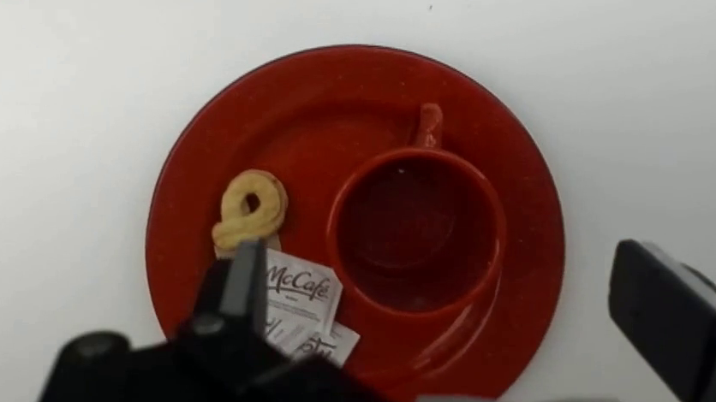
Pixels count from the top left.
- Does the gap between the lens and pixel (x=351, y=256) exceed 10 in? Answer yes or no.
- yes
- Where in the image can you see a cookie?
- (x=250, y=206)
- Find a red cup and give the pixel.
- (x=415, y=233)
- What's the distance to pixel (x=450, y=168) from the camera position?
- 13.5 in
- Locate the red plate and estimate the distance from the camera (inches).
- (x=283, y=83), 14.9 in
